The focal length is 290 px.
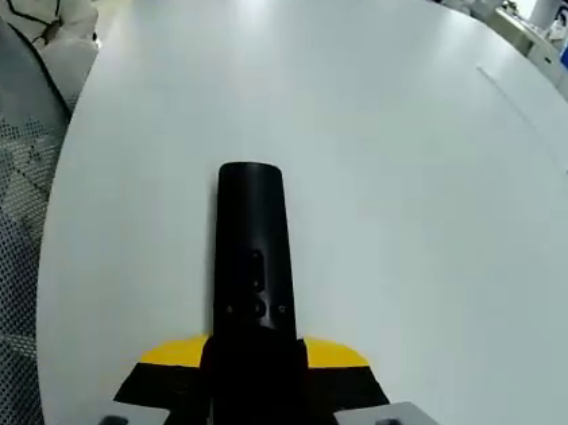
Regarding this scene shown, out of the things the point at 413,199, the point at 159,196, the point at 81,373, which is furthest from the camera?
the point at 413,199

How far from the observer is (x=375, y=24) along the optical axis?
1.209 feet

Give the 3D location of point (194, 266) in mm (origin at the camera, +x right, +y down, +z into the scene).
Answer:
(-47, 29, 145)

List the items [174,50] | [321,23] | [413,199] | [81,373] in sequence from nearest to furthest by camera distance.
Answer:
[81,373], [413,199], [174,50], [321,23]

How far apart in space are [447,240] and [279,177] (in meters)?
0.124

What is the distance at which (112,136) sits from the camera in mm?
185

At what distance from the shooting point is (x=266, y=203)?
138mm

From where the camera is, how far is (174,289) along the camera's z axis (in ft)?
0.448

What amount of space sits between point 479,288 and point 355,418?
0.509 feet

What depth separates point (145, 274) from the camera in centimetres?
13.7

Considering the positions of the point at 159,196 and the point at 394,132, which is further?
the point at 394,132

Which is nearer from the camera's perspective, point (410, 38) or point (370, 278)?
point (370, 278)

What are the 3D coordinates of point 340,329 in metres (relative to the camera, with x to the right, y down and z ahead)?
(0.030, 0.061, 0.137)

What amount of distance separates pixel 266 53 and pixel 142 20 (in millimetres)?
220

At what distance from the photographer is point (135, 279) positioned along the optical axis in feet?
0.443

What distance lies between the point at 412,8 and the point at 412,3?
76 mm

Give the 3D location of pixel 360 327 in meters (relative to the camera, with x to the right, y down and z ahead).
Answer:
(0.042, 0.061, 0.139)

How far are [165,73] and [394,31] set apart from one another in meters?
0.362

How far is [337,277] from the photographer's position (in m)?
0.152

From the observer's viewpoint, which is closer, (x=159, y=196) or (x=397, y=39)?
(x=159, y=196)

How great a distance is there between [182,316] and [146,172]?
0.323ft

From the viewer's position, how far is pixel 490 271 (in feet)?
0.540

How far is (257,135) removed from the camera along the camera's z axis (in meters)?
0.199
